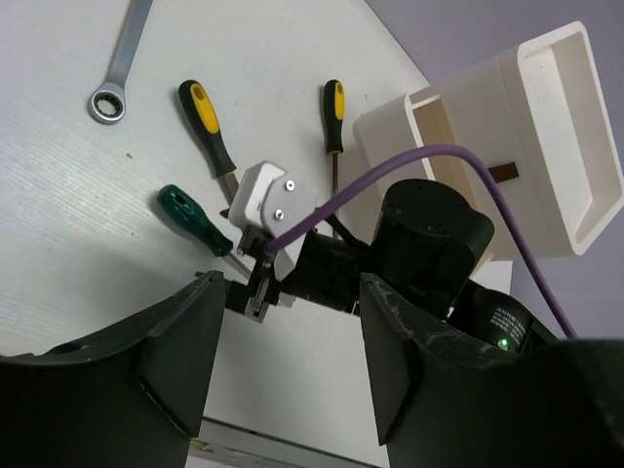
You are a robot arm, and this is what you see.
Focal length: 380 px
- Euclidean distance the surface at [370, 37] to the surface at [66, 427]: 0.73 m.
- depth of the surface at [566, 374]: 0.04 m.
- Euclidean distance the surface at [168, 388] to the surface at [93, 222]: 0.32 m.
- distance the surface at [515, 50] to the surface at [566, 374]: 0.49 m.
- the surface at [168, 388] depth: 0.09 m.
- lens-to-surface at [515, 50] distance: 0.42 m.
